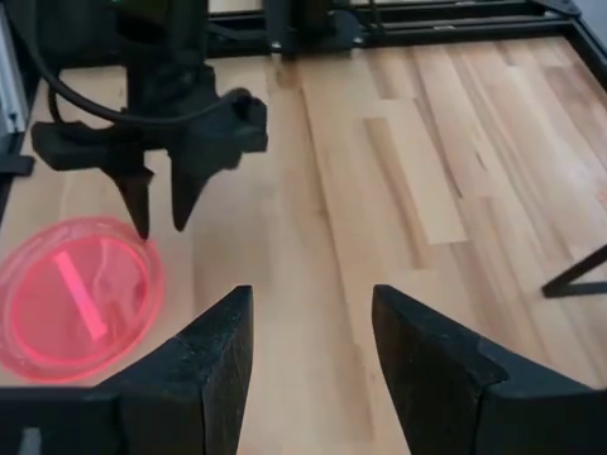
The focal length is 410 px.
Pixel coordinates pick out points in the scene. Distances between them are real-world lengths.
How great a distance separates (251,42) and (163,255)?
0.32 meters

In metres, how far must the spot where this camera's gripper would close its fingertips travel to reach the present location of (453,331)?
0.04

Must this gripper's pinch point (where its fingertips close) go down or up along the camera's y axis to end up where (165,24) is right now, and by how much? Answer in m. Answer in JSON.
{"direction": "up", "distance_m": 0.149}

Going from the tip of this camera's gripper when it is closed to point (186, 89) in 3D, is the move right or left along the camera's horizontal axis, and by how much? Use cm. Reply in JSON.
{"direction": "left", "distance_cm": 8.5}

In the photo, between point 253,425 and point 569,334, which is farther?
point 569,334

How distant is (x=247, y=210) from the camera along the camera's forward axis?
424 millimetres

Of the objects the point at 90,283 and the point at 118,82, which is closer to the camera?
the point at 90,283

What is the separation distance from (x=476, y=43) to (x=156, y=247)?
51.4 cm

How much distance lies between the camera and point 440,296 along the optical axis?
1.272 ft

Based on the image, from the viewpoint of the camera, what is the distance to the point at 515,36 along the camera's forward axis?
1.955 ft

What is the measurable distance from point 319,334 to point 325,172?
0.594 ft

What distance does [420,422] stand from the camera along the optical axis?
0.269 feet

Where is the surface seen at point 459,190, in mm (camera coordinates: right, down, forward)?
(168, -40, 454)

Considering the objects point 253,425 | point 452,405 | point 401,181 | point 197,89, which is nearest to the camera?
point 452,405

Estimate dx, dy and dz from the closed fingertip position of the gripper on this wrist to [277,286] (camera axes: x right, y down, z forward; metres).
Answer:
(-0.029, 0.035, 0.273)

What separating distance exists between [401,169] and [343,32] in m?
0.23

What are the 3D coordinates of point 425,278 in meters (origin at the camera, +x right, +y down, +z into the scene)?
(0.115, 0.049, 0.397)

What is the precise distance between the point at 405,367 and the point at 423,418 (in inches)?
0.42

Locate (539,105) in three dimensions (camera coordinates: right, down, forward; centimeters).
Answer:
(29.5, -15.3, 53.2)

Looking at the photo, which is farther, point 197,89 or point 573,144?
point 573,144

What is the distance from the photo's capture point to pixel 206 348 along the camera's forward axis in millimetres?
69

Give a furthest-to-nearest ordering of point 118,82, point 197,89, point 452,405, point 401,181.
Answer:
point 118,82
point 401,181
point 197,89
point 452,405

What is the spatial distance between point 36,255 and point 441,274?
391 millimetres

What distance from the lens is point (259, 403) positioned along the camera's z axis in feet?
1.08

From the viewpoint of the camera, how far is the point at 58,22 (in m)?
0.20

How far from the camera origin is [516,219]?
0.44 m

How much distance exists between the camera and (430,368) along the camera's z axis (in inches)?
3.04
